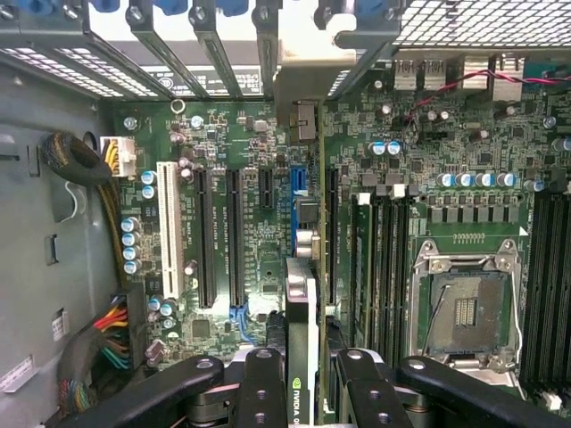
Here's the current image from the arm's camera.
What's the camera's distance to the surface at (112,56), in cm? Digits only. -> 13.8
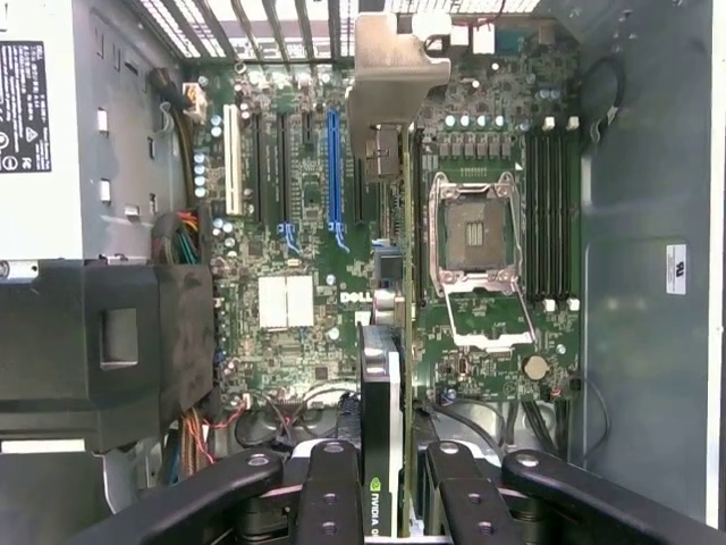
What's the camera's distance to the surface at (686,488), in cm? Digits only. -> 25.3
